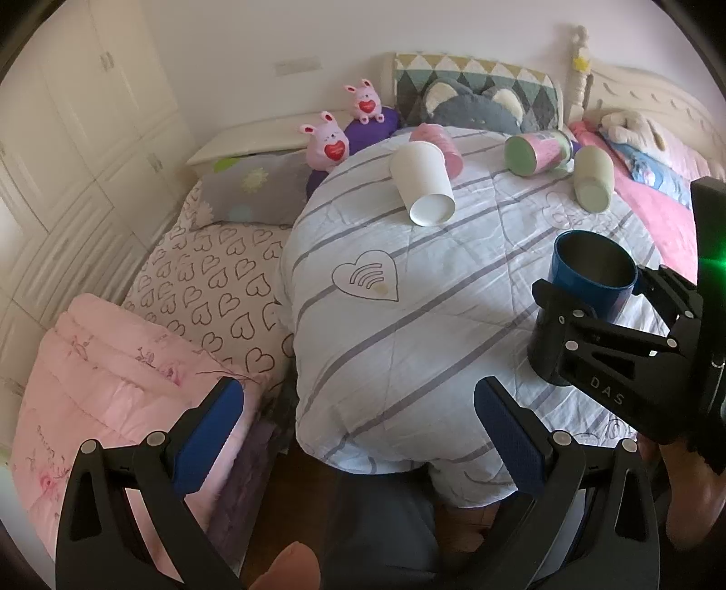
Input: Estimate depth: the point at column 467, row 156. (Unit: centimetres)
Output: Roughly 38.9 cm.
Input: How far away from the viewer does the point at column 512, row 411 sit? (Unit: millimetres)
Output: Roughly 80 mm.
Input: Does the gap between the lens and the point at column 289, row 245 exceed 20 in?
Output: No.
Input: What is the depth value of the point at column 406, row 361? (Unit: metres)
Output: Roughly 0.221 m.
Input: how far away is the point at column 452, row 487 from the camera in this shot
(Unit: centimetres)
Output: Roughly 26.8 cm.
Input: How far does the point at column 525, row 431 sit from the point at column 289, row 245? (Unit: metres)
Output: Roughly 0.319 m.
